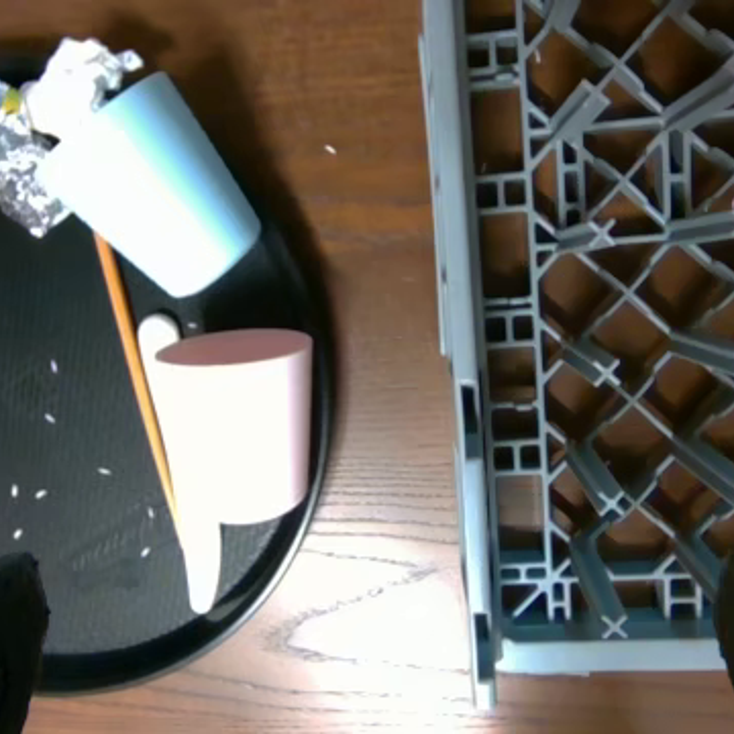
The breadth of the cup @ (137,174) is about 3.4 inches.
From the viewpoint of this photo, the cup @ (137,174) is 11.3 inches away.
